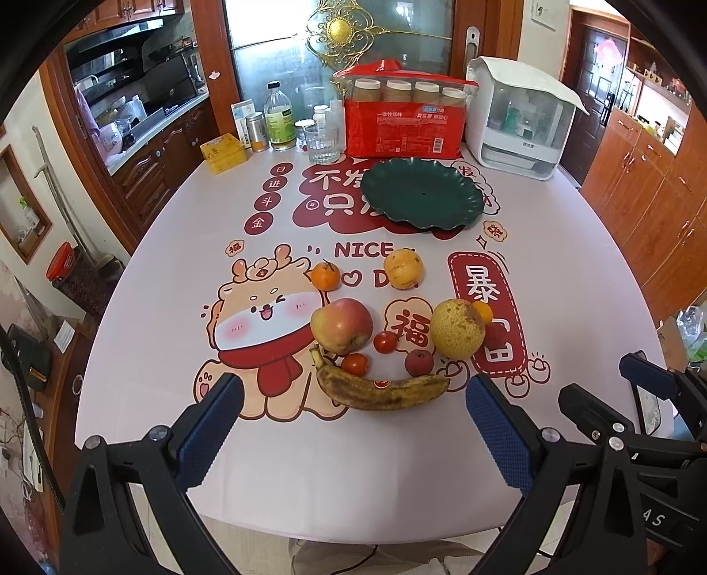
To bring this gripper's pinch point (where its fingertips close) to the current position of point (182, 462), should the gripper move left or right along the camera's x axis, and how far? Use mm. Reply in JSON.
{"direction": "left", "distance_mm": 50}

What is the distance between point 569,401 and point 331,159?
25.07 inches

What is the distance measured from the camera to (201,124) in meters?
1.512

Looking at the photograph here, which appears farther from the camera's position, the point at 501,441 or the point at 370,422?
the point at 370,422

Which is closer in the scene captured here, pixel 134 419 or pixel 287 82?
pixel 134 419

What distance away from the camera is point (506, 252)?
41.4 centimetres

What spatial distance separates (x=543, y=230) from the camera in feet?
1.478

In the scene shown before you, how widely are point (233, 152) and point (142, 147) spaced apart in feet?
3.481

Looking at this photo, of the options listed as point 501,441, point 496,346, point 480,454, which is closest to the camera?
point 501,441

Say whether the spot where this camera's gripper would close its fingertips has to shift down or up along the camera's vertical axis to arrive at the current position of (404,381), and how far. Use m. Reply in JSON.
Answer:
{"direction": "down", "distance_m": 0.051}

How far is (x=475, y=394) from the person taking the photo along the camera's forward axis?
0.332ft

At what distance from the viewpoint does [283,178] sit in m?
0.552

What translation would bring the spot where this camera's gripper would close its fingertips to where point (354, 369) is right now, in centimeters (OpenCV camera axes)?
(0.3, 4.3, 16.4)

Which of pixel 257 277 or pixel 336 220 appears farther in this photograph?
pixel 336 220

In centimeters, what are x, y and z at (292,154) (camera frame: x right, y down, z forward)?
(-15.5, -37.9, 62.4)

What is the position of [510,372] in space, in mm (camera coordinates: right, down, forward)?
(205, 94, 301)

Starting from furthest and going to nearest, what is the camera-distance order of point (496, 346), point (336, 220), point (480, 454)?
point (336, 220)
point (496, 346)
point (480, 454)

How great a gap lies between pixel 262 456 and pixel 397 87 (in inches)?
26.91

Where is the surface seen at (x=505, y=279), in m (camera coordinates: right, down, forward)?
(0.244, -0.033, 0.383)

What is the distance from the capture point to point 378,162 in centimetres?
52.8

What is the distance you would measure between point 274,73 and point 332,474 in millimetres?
889

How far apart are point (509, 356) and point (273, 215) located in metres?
0.457

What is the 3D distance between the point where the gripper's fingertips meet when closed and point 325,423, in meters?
0.184

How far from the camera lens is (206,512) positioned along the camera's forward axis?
0.211m

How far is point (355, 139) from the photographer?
1.788 ft

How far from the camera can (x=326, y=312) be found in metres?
0.295

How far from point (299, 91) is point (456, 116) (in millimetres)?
433
